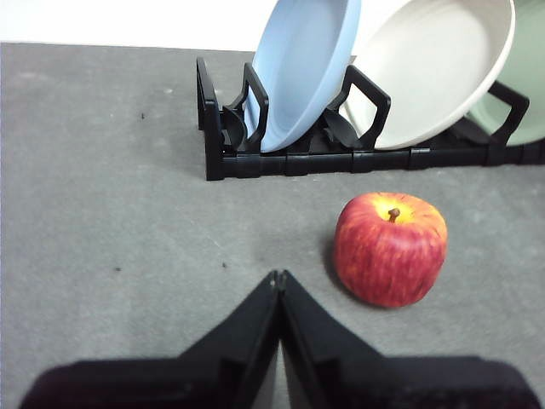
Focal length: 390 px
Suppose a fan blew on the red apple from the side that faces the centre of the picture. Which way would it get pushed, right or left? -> Right
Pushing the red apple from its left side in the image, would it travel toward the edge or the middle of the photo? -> The edge
